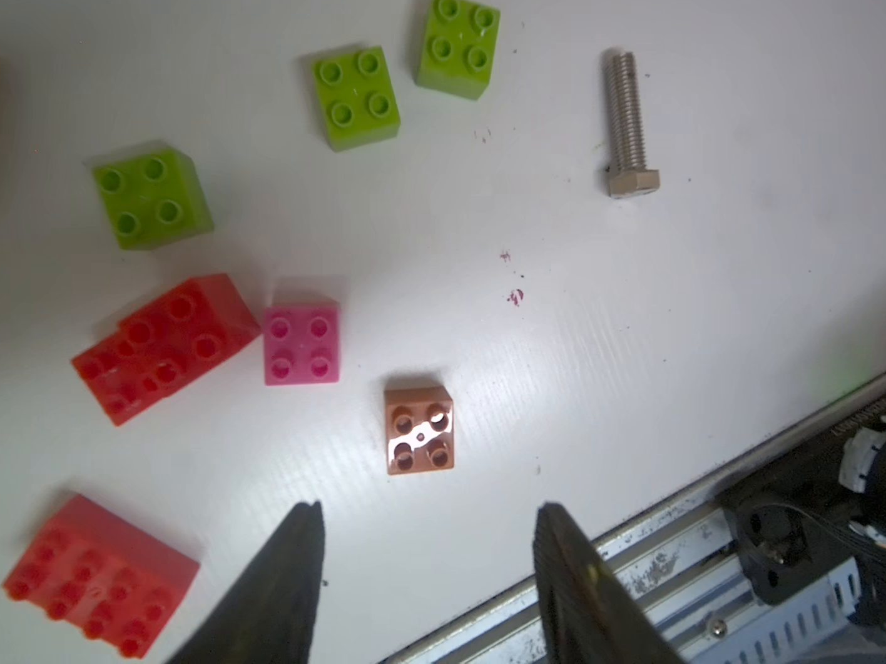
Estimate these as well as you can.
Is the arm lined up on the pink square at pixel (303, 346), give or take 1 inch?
Nope
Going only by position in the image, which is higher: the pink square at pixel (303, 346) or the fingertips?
The pink square at pixel (303, 346)
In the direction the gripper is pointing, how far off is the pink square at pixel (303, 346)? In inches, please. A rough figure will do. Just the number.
3
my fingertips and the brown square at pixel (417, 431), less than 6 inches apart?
Yep
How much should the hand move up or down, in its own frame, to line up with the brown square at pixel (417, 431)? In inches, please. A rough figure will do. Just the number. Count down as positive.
2
